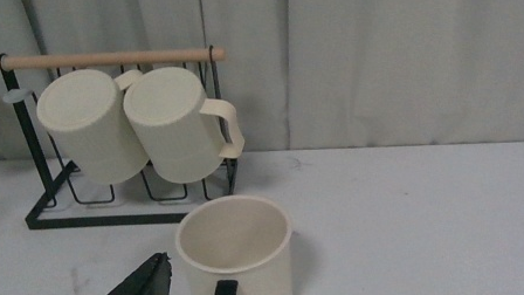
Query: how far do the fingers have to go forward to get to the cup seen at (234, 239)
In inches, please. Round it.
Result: About 10 inches.
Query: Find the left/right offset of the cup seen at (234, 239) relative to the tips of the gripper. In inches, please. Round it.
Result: Left: 3 inches.
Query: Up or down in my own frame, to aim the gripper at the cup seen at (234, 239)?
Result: Down.
